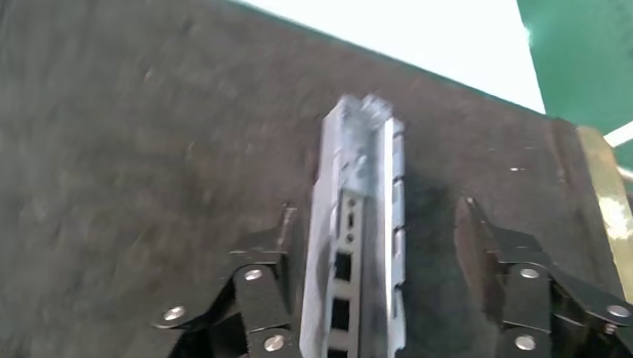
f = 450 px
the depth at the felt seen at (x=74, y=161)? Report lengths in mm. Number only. 153
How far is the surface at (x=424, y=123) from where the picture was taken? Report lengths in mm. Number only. 245
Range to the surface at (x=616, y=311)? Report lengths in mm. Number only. 96
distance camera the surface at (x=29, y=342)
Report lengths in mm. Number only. 130
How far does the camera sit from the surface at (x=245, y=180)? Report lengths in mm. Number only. 180
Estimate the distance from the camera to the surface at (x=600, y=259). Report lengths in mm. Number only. 270
